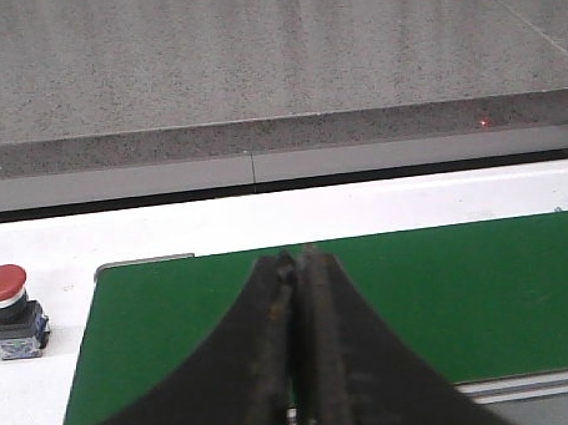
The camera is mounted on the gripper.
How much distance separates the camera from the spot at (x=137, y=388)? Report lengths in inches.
Roughly 16.0 in
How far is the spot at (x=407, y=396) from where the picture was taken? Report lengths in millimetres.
Roughly 72 mm
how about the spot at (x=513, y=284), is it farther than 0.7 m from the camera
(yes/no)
No
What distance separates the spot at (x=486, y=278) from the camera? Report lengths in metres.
Roughly 0.456 m
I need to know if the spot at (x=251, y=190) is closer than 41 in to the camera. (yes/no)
Yes
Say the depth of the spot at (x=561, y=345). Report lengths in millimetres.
Roughly 402 mm
